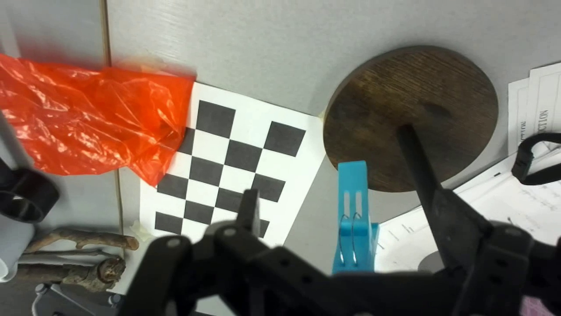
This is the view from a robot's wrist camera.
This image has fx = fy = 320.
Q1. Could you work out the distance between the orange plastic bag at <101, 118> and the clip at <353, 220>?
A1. Roughly 28.4 cm.

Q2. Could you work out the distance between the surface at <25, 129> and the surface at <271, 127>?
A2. Roughly 27.6 cm.

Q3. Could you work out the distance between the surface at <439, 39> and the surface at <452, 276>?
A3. Roughly 20.1 cm.

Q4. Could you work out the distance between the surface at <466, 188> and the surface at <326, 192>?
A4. Roughly 16.3 cm.

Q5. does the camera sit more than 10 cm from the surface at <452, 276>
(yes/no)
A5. Yes.

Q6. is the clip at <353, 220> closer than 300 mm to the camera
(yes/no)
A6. Yes.

